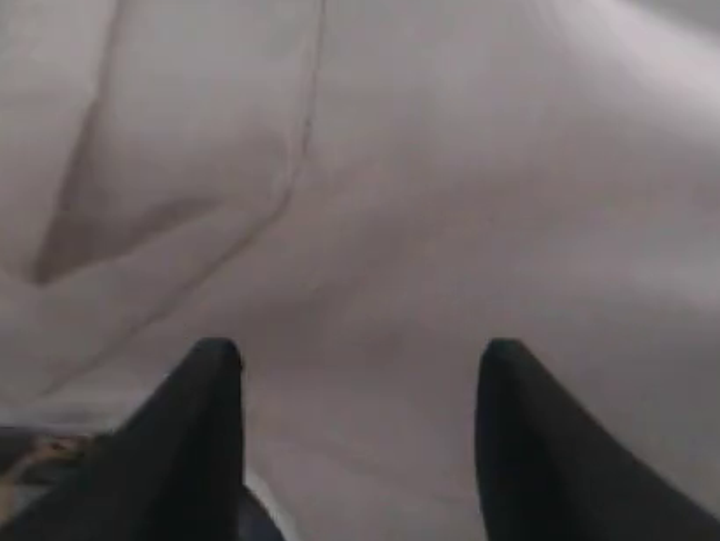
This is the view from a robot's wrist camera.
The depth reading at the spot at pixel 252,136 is 265 mm.
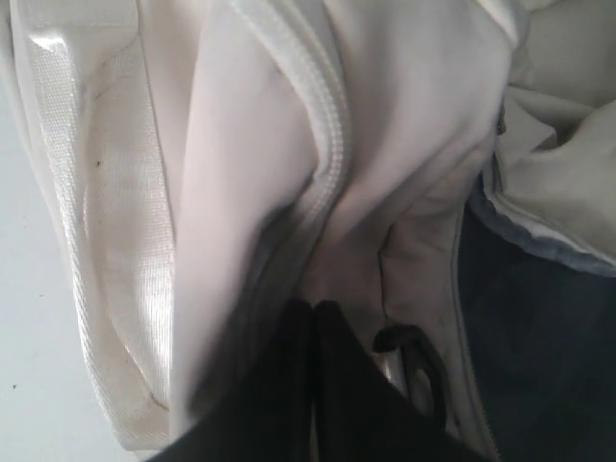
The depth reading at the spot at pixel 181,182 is 164 mm.
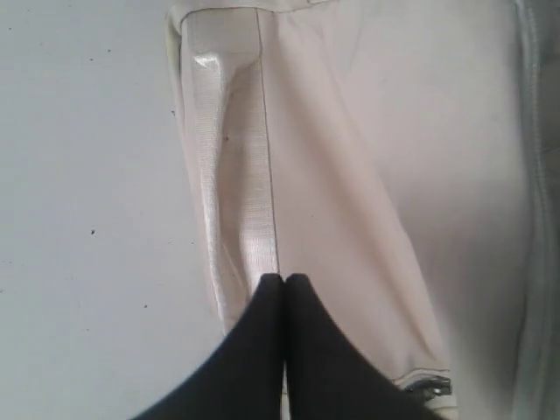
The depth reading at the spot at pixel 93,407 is 211 mm.
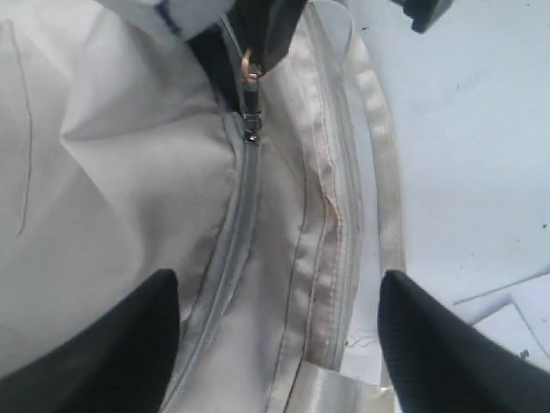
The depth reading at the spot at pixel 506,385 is 66 mm.
